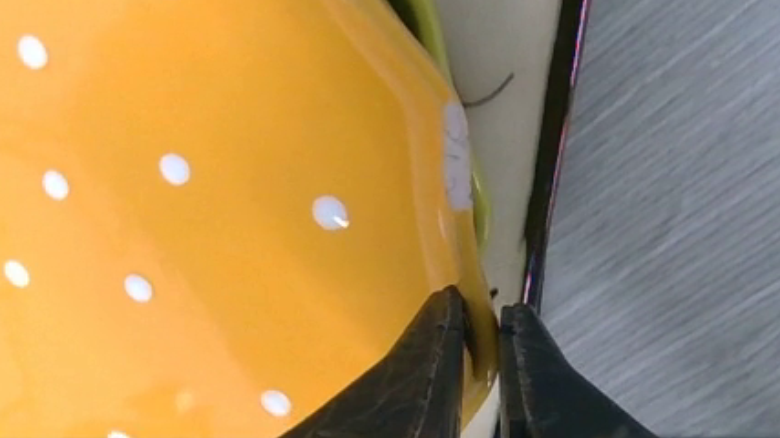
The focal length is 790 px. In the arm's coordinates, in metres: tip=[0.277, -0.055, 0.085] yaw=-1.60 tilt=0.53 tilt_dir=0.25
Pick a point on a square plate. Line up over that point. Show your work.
Square plate: pixel (503, 4)
Going straight down, the gripper lands at: (510, 233)
Error right in the image ≈ -0.002 m
Error up in the image ≈ 0.052 m
Image right, in the arm's axes = (cos(yaw), sin(yaw)) = (cos(-1.60), sin(-1.60)) = (-0.029, -1.000)
Image up, in the arm's axes = (-sin(yaw), cos(yaw)) = (1.000, -0.029)
Move = error right × image right + error up × image up = -0.002 × (-0.029, -1.000) + 0.052 × (1.000, -0.029) = (0.052, 0.000) m
Goal = tip + move = (0.277, -0.055) + (0.052, 0.000) = (0.329, -0.055) m
Length of the move = √(0.052² + 0.000²) = 0.052 m
Already lined up (within 0.02 m)? 0.052 ≥ 0.02, so no
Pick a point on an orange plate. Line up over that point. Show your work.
Orange plate: pixel (46, 114)
Going straight down, the gripper lands at: (510, 233)
Error right in the image ≈ -0.096 m
Error up in the image ≈ 0.030 m
Image right, in the arm's axes = (cos(yaw), sin(yaw)) = (cos(-1.60), sin(-1.60)) = (-0.029, -1.000)
Image up, in the arm's axes = (-sin(yaw), cos(yaw)) = (1.000, -0.029)
Move = error right × image right + error up × image up = -0.096 × (-0.029, -1.000) + 0.030 × (1.000, -0.029) = (0.033, 0.095) m
Goal = tip + move = (0.277, -0.055) + (0.033, 0.095) = (0.310, 0.040) m
Length of the move = √(0.033² + 0.095²) = 0.101 m
Already lined up (within 0.02 m)? 0.101 ≥ 0.02, so no
